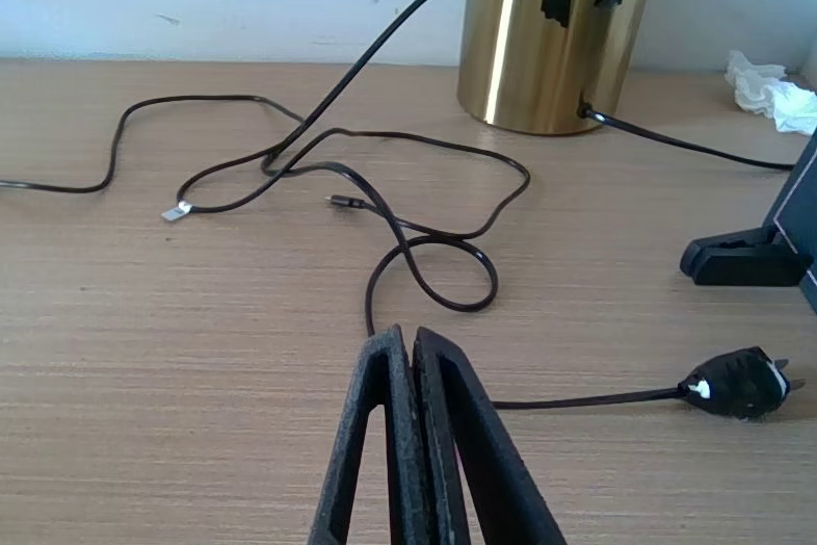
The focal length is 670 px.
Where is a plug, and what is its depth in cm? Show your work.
Location: (736, 387)
Endpoints: (690, 403), (781, 372)
Apparent size = sqrt((781 - 690)^2 + (403 - 372)^2) = 96 px
Physical size ≈ 4.4 cm
Depth = focal length * physical size / apparent size = 670 * 4.4 / 96 = 30.7 cm
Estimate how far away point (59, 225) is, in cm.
41.2
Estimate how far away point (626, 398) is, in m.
0.32
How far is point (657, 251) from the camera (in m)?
0.40
